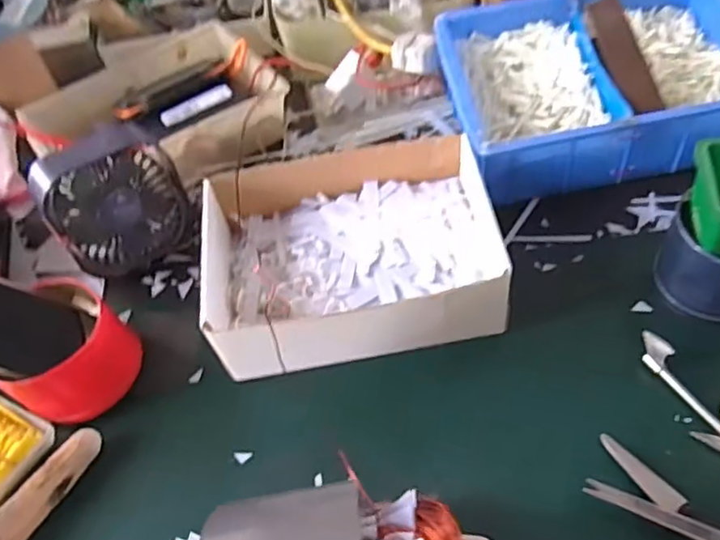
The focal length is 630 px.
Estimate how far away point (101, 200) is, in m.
0.555
